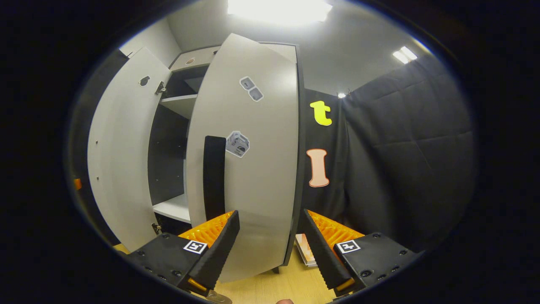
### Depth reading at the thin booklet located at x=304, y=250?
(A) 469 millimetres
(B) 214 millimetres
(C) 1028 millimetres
A

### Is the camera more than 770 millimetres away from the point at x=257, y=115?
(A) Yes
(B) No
B

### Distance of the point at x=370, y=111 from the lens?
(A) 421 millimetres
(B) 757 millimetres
B

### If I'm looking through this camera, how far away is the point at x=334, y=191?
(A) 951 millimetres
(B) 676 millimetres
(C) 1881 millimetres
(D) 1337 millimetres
A

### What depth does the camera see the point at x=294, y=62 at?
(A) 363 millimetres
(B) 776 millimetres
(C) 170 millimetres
A

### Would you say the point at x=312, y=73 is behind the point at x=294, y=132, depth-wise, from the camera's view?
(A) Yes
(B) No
A

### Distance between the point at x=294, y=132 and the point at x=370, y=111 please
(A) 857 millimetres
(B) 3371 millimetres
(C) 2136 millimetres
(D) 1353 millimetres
A

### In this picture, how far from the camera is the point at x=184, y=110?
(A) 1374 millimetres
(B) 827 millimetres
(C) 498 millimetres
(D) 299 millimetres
C

